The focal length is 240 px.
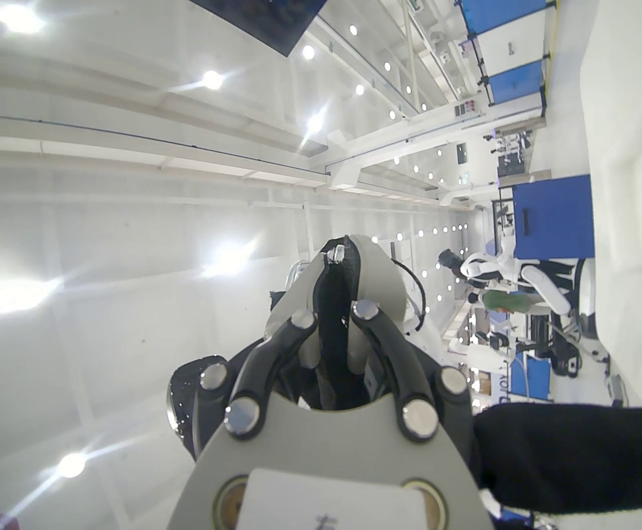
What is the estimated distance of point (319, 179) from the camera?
13.584 feet

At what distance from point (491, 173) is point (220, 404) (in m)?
7.622

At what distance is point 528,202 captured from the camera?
3.937 ft

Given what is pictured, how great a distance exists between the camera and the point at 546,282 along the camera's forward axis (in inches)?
75.83

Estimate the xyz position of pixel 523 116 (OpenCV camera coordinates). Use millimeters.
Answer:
(3285, -2297, 3882)

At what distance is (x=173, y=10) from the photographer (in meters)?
2.509

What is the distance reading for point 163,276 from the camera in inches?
108.78

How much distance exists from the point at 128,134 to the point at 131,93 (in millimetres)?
467

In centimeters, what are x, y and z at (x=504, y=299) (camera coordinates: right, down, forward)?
(198.8, 52.9, 266.4)

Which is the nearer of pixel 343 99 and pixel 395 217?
pixel 343 99

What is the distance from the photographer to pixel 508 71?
346.2 centimetres

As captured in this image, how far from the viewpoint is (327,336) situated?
110 millimetres

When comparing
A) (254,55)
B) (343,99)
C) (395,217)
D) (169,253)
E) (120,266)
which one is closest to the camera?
(120,266)

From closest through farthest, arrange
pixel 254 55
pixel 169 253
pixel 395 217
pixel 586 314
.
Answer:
pixel 586 314, pixel 169 253, pixel 254 55, pixel 395 217

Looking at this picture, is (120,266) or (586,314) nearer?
(586,314)

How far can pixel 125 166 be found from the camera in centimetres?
247.8

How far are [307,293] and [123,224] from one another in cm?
325.9

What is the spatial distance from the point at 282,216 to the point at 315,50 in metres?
2.948

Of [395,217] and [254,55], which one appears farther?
[395,217]

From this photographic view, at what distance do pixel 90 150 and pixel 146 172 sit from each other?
591 millimetres

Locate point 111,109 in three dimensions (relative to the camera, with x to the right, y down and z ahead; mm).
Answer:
(-2356, -1556, 2377)

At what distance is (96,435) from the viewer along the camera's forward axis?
7.228ft

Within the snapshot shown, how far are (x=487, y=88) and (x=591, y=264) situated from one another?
3720 mm
